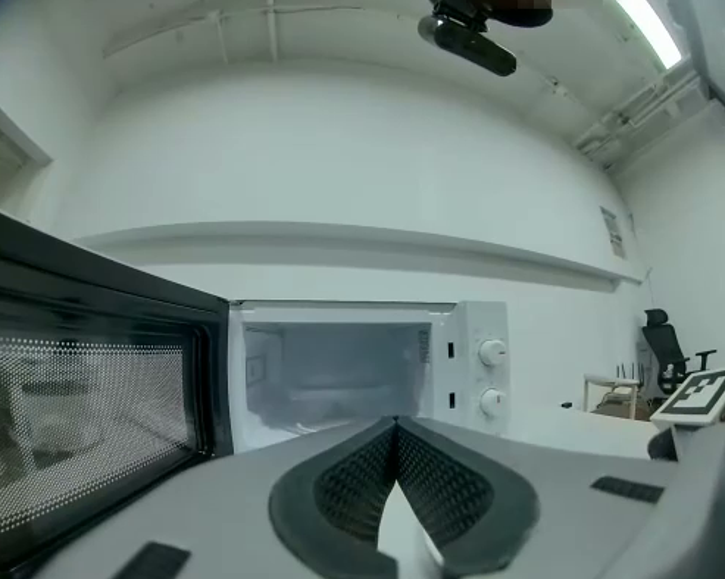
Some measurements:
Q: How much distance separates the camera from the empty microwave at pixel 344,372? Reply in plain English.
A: The distance from the camera to the empty microwave at pixel 344,372 comes out to 54.1 centimeters.
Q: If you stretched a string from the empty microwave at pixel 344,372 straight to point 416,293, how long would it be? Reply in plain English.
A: The empty microwave at pixel 344,372 and point 416,293 sit about 70.6 centimeters from each other.
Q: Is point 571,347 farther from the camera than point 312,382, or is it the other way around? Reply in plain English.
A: Between point 312,382 and point 571,347, the one that lies farther from the camera is point 571,347.
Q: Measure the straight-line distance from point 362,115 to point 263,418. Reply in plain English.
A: Taking depth into account, point 362,115 and point 263,418 are 156.9 centimeters apart.
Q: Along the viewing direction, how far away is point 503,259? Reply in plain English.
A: The distance between the lens and point 503,259 is 125.8 centimeters.
